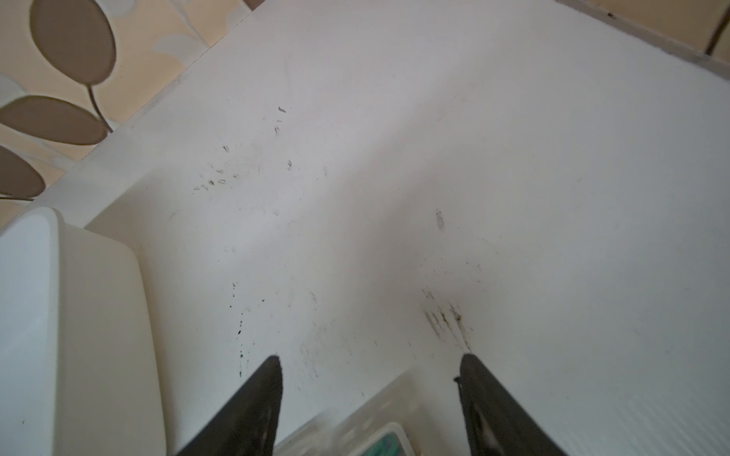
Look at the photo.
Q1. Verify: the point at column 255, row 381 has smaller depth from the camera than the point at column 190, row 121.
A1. yes

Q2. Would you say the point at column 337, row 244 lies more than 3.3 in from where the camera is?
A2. yes

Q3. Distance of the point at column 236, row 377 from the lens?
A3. 7.4 in

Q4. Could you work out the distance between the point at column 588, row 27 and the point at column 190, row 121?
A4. 16.0 in

